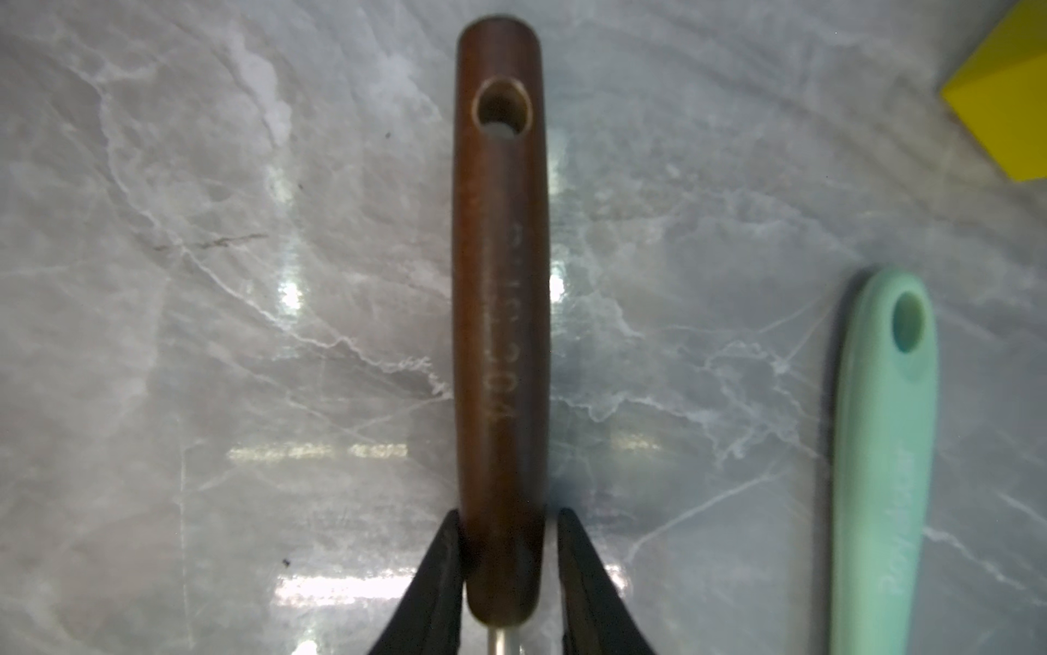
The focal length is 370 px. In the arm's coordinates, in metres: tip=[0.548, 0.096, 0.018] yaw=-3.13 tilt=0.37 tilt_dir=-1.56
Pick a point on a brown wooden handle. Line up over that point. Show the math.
Brown wooden handle: pixel (503, 540)
Where the gripper would land: (514, 529)
Gap right in the image ~ -0.003 m
Gap up in the image ~ 0.009 m, after correcting for the viewing angle (in raw pixels, the point is below the landing spot)
Image right, in the arm's axes = (cos(yaw), sin(yaw)) = (cos(-3.13), sin(-3.13)) = (-1.000, -0.012)
Image up, in the arm's axes = (-sin(yaw), cos(yaw)) = (0.012, -1.000)
Move = gap right * image right + gap up * image up = -0.003 * (-1.000, -0.012) + 0.009 * (0.012, -1.000) = (0.003, -0.009) m
Target = tip + move = (0.548, 0.096) + (0.003, -0.009) = (0.551, 0.087) m
Length of the move = sqrt(0.003**2 + (-0.009)**2) = 0.009 m
Lined up before the move (within 0.02 m)? 0.009 < 0.02, so yes
